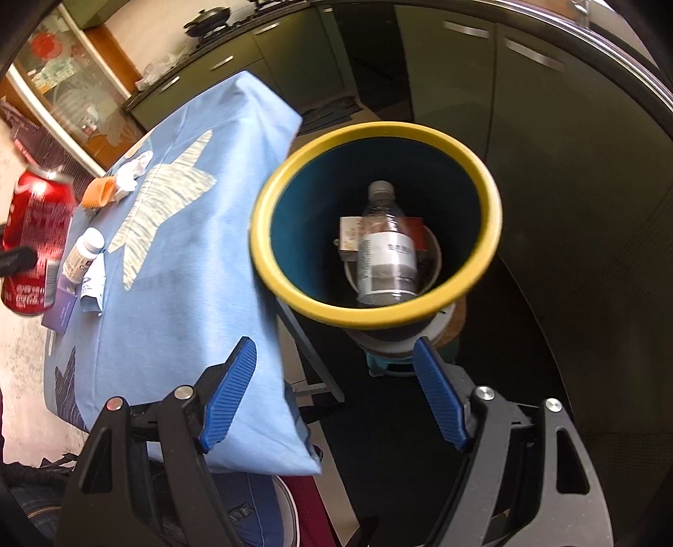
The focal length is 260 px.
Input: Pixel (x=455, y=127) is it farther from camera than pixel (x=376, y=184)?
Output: yep
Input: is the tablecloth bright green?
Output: no, it's blue
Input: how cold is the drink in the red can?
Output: i can't tell the can's temperature from a photo.
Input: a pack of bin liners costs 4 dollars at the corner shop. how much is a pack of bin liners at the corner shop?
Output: 4 dollars
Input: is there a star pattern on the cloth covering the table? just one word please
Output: yes
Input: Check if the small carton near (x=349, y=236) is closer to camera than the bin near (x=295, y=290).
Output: nope
